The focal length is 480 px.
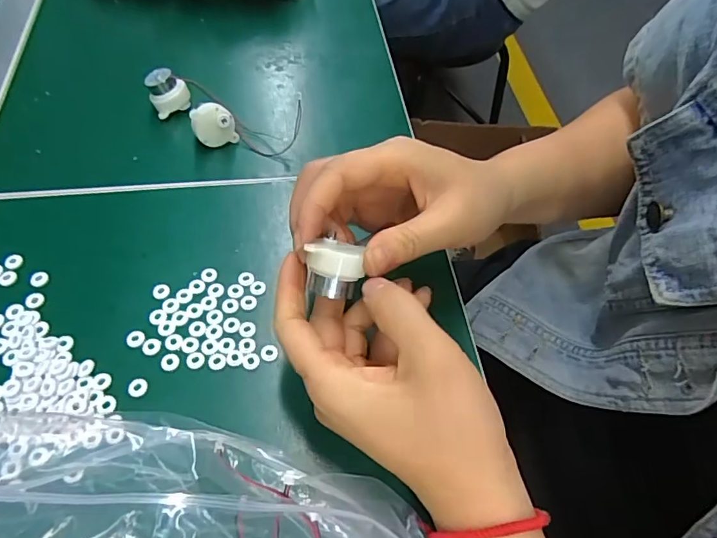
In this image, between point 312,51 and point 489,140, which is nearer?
point 312,51

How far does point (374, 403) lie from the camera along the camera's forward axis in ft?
0.691

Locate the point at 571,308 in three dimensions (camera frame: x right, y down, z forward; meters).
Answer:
(0.165, 0.031, 0.385)

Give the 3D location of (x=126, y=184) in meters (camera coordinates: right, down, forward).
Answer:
(-0.177, -0.064, 0.357)

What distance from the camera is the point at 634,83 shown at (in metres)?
0.340

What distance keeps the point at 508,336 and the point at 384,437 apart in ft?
0.683

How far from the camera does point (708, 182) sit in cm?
25.3

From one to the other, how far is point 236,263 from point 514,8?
80.3 cm

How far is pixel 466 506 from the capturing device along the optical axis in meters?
0.204

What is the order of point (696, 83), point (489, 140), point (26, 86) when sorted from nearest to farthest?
point (696, 83) < point (26, 86) < point (489, 140)

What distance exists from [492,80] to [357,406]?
123.6cm

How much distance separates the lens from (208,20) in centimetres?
48.3

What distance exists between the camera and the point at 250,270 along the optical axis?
0.327 m

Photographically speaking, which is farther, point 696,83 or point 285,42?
point 285,42

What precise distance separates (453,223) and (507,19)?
797 mm

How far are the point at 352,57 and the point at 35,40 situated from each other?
11.52 inches

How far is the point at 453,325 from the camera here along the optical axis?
0.324 m

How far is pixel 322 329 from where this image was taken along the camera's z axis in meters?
0.257

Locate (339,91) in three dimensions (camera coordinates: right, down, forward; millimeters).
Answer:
(-19, -162, 439)

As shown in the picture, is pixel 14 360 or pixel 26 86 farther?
pixel 26 86

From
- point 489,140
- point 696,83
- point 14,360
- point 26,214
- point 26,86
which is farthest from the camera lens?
point 489,140

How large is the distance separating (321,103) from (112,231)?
20.9 cm

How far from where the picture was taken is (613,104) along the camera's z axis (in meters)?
0.366
